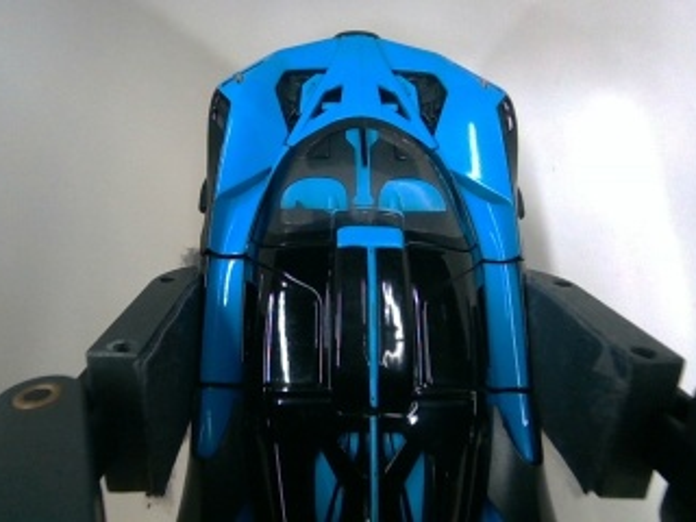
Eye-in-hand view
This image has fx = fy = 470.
> Give me the depth of the surface at x=583, y=66. I need it in mm. Answer in JSON.
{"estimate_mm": 182}
> How far off is the surface at x=438, y=25 from the surface at x=157, y=353, in mm? Answer in JSON.
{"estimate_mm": 178}
> I'm trying to figure out if the surface at x=673, y=116 or the surface at x=594, y=373 is closer to the camera. Which? Answer in JSON.
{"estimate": "surface at x=594, y=373"}
> Which one is farther, camera-wise: the surface at x=501, y=31 or the surface at x=157, y=353? Answer in JSON.
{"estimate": "surface at x=501, y=31"}
> Give the depth of the surface at x=438, y=25 relative to the camera. I need it in mm. Answer in JSON.
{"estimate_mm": 191}
> Tell me the distance from the viewpoint to the surface at x=507, y=364. I need it in mm. Answer in JSON.
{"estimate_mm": 78}
> Please give distance of the surface at x=594, y=373 from the surface at x=501, y=31. I need it in mm. Answer in JSON.
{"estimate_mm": 159}
